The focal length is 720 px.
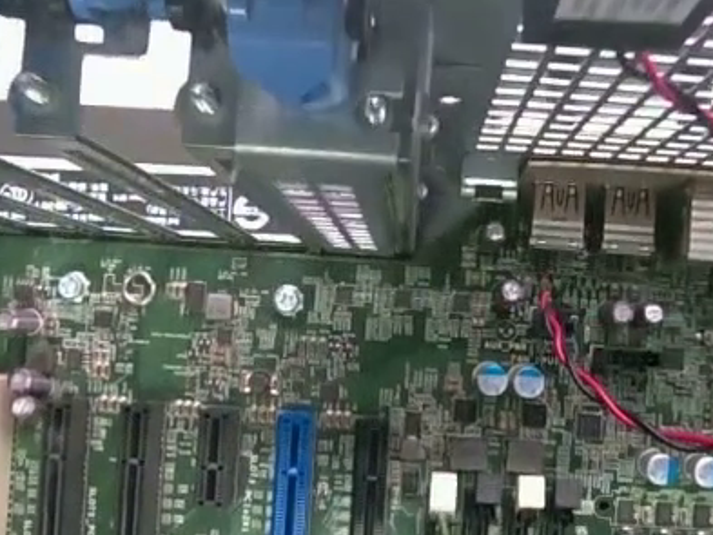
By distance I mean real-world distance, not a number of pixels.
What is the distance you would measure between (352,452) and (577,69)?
12.0 cm

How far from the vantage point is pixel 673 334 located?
18.6cm

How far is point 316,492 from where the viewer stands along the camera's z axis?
18.9 centimetres

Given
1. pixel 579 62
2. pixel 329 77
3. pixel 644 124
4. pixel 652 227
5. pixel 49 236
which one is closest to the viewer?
pixel 329 77

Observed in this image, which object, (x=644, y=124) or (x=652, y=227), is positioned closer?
(x=644, y=124)

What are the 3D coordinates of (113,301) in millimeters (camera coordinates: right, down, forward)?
(-65, 10, 198)

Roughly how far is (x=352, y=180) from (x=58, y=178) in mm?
55

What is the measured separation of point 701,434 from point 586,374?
3.6 cm

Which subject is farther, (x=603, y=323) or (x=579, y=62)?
(x=603, y=323)

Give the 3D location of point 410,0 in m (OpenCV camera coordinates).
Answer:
(0.006, -0.029, 0.079)

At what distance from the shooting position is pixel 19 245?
202 mm

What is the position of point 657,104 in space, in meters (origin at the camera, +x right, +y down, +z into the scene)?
(0.050, -0.027, 0.117)

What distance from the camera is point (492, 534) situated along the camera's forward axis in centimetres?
18.3

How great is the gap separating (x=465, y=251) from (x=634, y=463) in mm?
73

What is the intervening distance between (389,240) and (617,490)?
0.093 metres

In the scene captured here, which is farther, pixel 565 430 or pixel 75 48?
pixel 565 430

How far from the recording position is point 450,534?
18.3cm

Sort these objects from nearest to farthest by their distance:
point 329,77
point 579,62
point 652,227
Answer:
1. point 329,77
2. point 579,62
3. point 652,227

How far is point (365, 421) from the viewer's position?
0.182 meters

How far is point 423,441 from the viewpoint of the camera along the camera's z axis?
18.8 cm

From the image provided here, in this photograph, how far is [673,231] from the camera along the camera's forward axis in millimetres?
170

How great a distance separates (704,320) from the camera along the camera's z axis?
186mm
